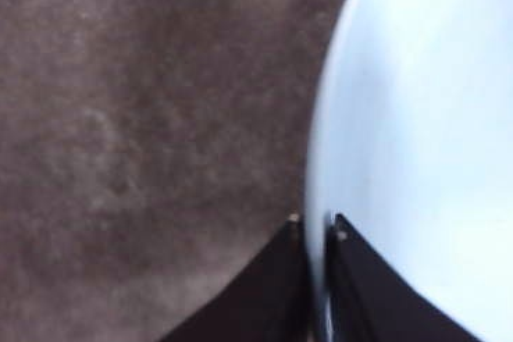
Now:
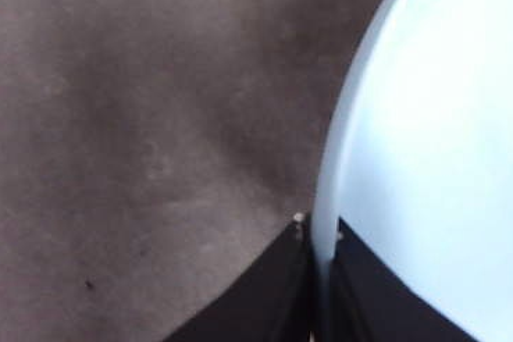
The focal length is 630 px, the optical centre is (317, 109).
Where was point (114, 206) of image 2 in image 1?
[4, 268]
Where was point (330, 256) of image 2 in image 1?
on the gripper
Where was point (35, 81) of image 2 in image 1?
out of view
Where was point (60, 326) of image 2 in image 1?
out of view
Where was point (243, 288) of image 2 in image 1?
on the gripper
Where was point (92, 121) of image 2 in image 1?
out of view
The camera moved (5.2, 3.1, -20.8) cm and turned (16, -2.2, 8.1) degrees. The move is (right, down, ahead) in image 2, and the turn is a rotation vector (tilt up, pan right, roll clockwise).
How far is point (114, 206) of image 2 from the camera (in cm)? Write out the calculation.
Match in image 1: (4, 268)
Lens distortion: small
Corrected for the turn = (4, 268) rotated by (-16, 2.2, -8.1) degrees = (37, 518)
Shift in y = 518 - 206 = 312 px
Pixels from centre = 518 - 109 = 409 px
Depth = (focal length · move down - pixels from centre · move ahead) / shift = (630 · 3.1 - 409 · (-20.8)) / 312 = (1953 - (-8507.2)) / 312 = 10460.2 / 312 = 33.5 cm
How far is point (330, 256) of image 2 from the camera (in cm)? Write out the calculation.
Match in image 1: it moves with the camera, so can't triangulate
Estimated depth ≈ 11.1 cm
